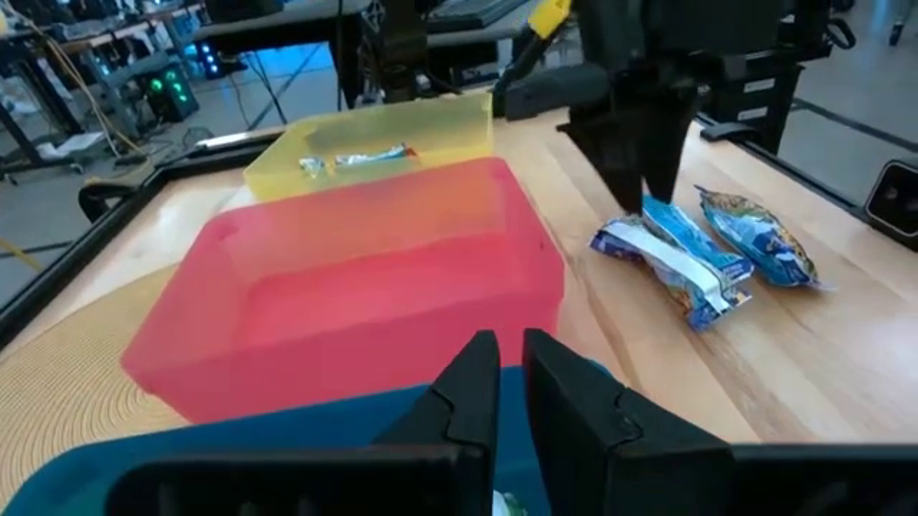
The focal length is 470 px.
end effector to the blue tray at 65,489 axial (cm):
6.0
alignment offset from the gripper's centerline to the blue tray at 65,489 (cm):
left 18.6, down 10.8
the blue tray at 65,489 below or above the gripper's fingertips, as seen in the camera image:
below
